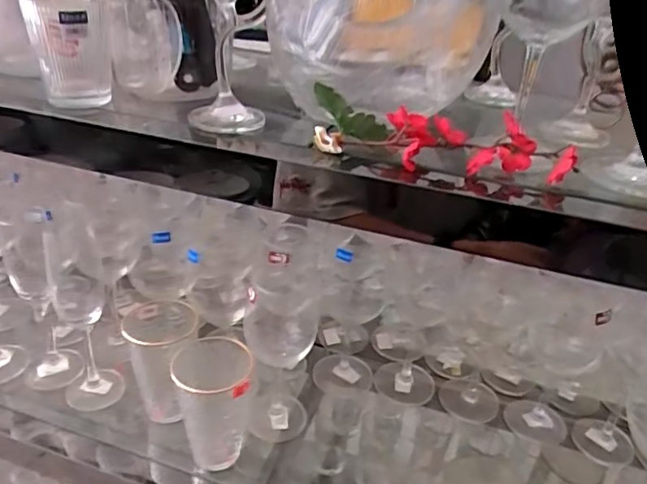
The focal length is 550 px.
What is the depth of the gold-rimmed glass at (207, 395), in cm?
58.9
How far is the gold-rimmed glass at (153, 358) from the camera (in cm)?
64.3
